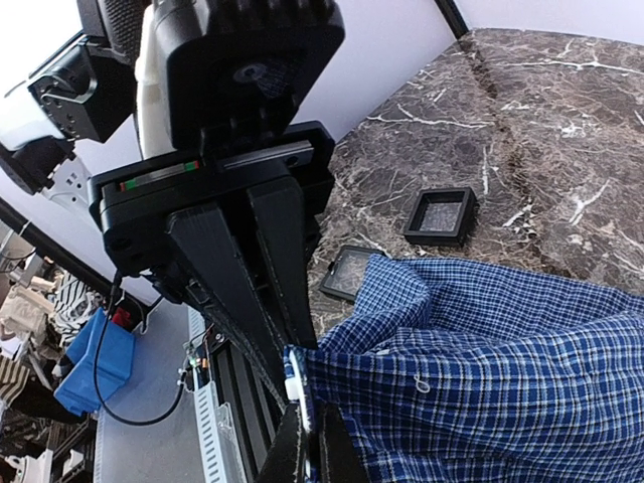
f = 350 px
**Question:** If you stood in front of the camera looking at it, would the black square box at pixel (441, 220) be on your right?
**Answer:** no

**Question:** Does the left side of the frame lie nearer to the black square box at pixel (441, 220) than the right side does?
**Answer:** no

